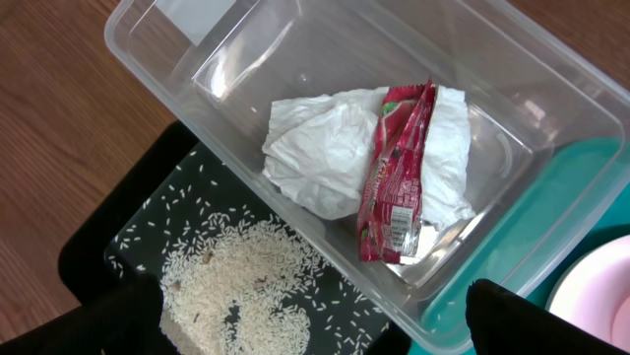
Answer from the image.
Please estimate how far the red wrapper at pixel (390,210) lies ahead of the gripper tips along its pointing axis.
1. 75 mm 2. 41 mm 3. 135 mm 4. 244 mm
3
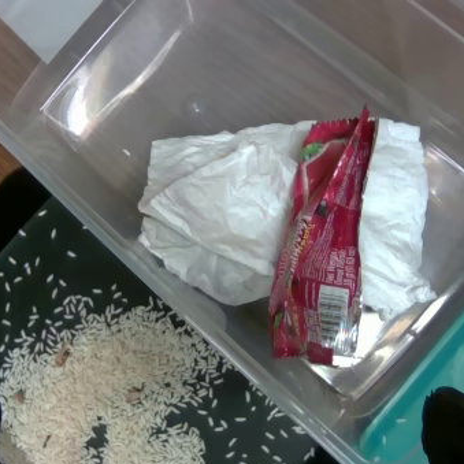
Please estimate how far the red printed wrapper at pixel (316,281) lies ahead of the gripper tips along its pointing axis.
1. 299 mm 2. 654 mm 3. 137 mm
3
